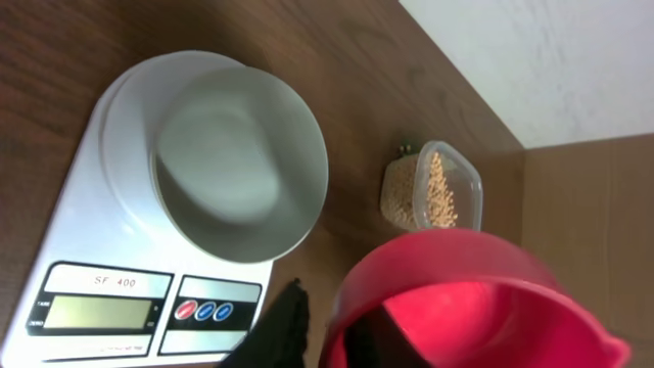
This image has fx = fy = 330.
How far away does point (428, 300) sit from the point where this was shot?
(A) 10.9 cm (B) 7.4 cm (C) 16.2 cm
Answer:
(A) 10.9 cm
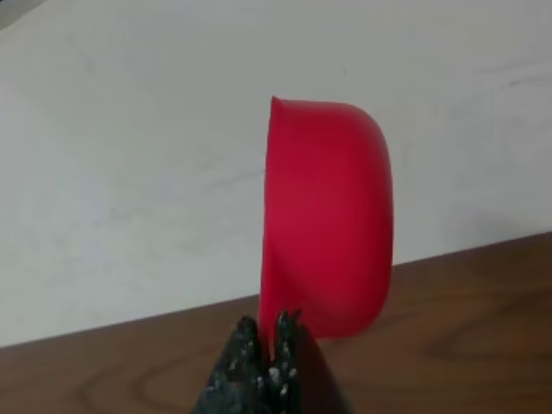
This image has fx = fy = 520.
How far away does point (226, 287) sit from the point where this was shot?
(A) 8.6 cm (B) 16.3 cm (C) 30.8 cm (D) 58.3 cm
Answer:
(D) 58.3 cm
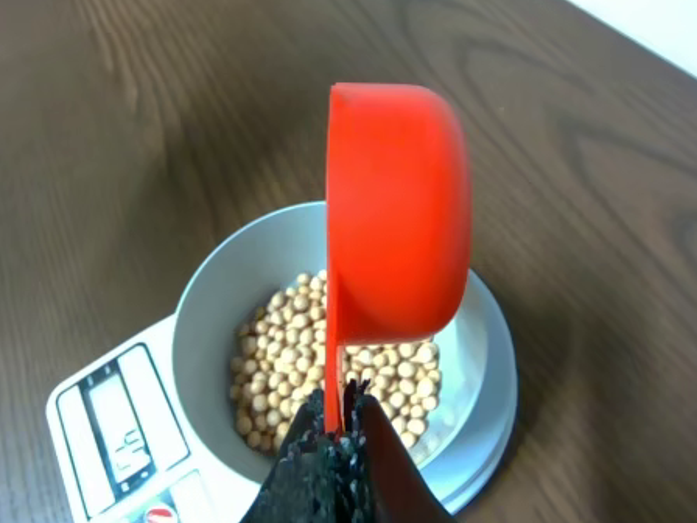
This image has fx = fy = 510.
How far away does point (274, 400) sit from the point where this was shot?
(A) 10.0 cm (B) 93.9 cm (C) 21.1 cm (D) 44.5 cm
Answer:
(C) 21.1 cm
